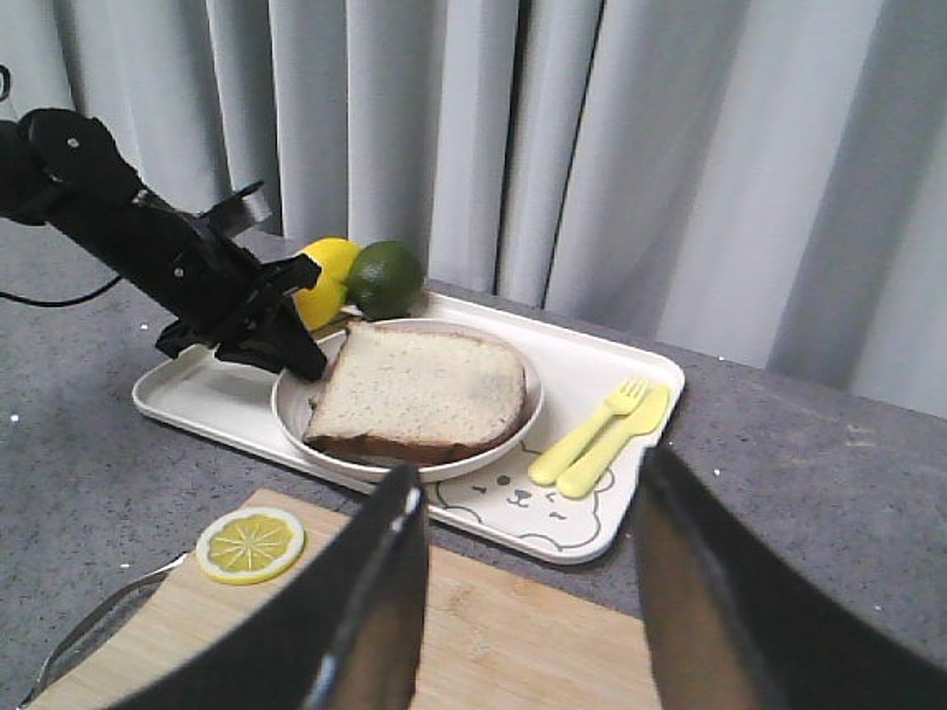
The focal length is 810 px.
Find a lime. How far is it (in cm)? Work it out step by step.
Location: (386, 279)
Edges: (358, 306), (412, 253)
Apparent size = sqrt((412 - 358)^2 + (306 - 253)^2) = 76 px
Actual size ≈ 6.8 cm
Distance = focal length * actual size / apparent size = 810 * 6.8 / 76 = 72.5 cm
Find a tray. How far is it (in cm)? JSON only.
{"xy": [218, 400], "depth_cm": 61.3}
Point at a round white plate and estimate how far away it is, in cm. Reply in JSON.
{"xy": [291, 395], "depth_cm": 59.0}
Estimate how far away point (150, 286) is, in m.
0.544
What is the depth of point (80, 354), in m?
0.657
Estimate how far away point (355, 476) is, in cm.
52.8
